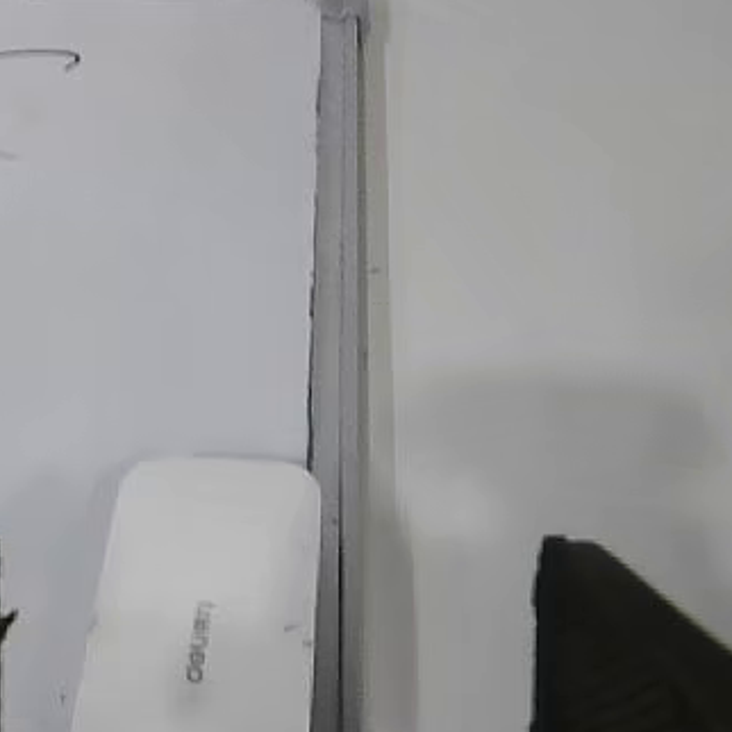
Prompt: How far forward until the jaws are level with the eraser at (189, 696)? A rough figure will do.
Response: 5 inches.

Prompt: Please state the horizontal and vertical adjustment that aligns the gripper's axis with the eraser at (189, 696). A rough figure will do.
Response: 1 inch left; 5 inches down.

